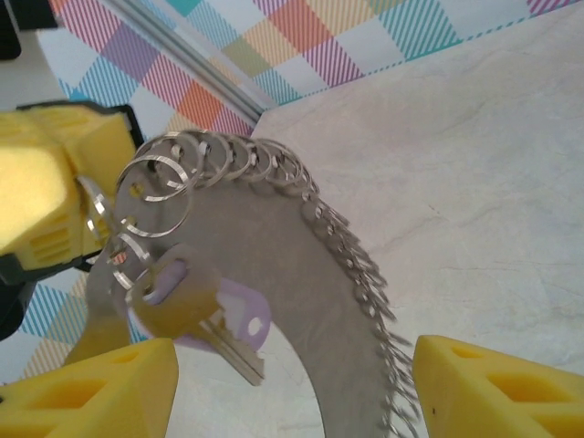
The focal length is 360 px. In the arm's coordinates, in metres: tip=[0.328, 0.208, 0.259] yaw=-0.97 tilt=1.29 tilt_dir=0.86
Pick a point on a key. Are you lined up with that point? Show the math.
Key: at (167, 321)
Spot straight below the gripper: below the picture
Error right in the picture ≈ -0.022 m
Error up in the picture ≈ 0.007 m
Picture right, in the arm's axes = (cos(yaw), sin(yaw)) = (cos(-0.97), sin(-0.97)) = (0.565, -0.825)
Picture up, in the arm's axes = (-sin(yaw), cos(yaw)) = (0.825, 0.565)
Move = error right · picture right + error up · picture up = -0.022 · (0.565, -0.825) + 0.007 · (0.825, 0.565) = (-0.007, 0.022) m
Target = tip + move = (0.328, 0.208) + (-0.007, 0.022) = (0.321, 0.230) m
Distance to move = √((-0.007)² + 0.022²) = 0.023 m
Lined up (within 0.02 m)? 0.023 ≥ 0.02, so no
